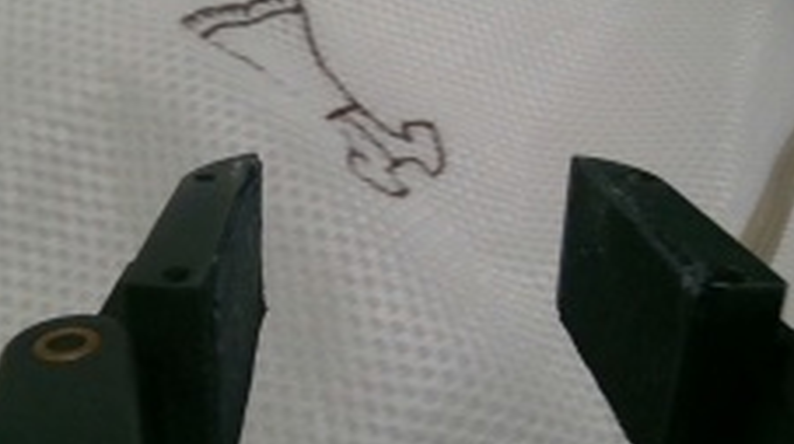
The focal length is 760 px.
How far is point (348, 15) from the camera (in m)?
0.233
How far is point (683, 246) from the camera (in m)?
0.083
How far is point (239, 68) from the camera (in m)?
0.207
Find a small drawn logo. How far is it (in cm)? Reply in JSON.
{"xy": [260, 29], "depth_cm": 22.1}
